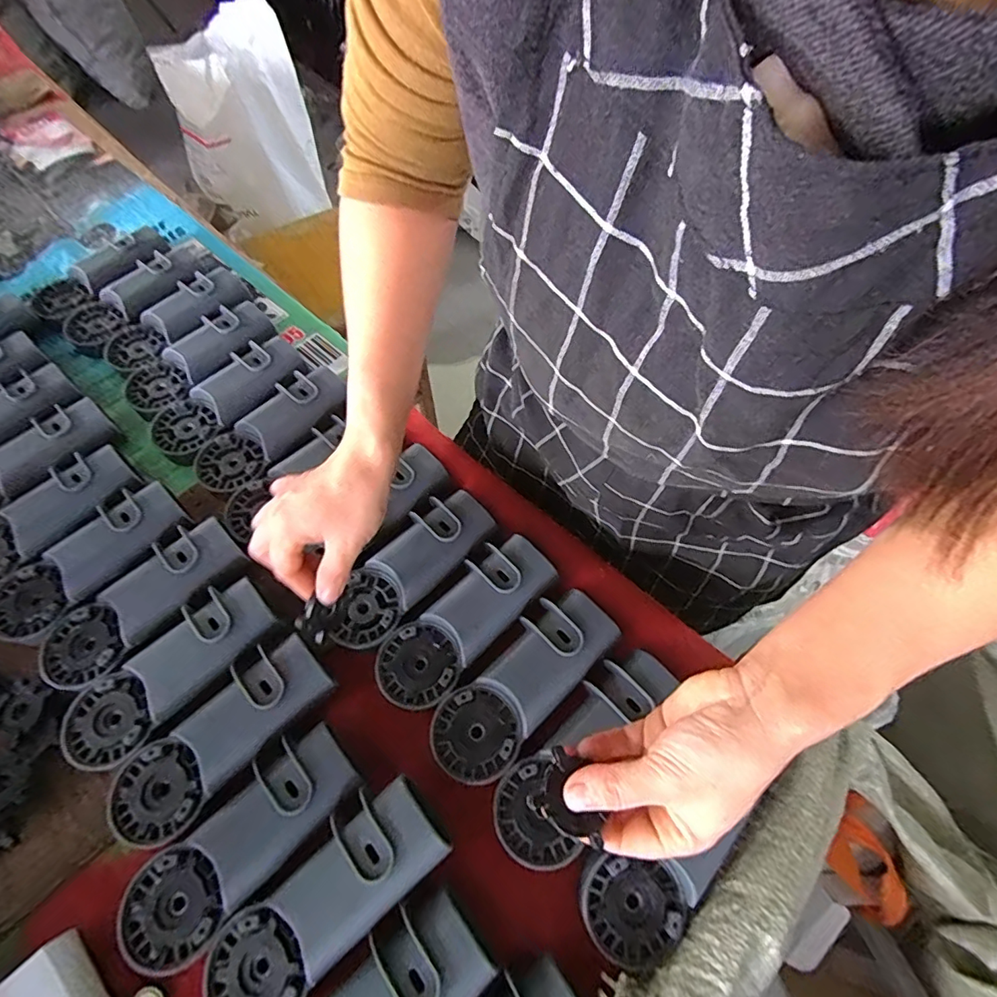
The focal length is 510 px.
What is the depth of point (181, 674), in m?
0.369
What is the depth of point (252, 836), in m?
0.322
